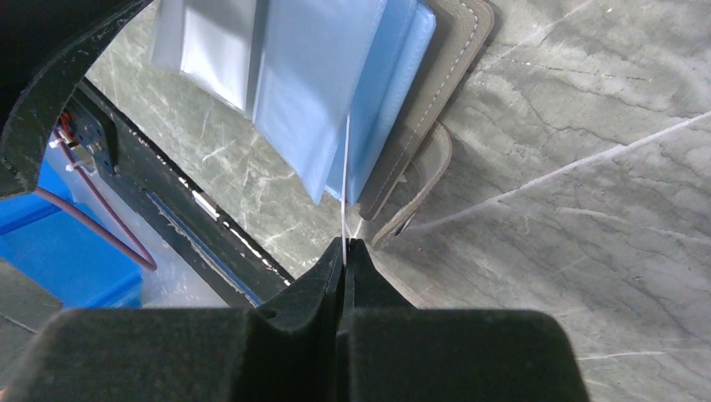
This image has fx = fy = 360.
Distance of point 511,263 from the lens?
Point 511,263 sits about 14.5 centimetres away.

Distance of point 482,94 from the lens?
Point 482,94 sits about 12.0 centimetres away.

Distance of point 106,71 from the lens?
Point 106,71 sits about 27.8 centimetres away.

